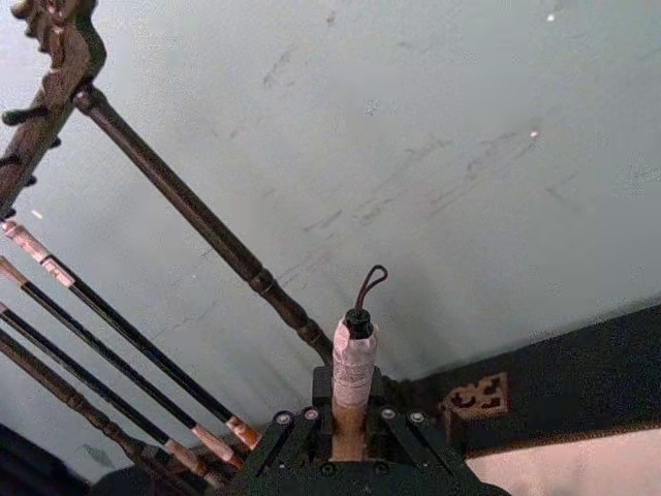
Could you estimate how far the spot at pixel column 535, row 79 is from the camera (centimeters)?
Approximately 23.3 centimeters.

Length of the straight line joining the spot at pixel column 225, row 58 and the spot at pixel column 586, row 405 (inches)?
Approximately 13.0 inches.

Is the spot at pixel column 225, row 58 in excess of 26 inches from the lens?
Nope.

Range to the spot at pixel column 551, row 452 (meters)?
Approximately 0.253 meters.

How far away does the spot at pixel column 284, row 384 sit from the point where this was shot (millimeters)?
Approximately 472 millimeters.

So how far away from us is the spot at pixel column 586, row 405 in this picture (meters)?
Approximately 0.261 meters.

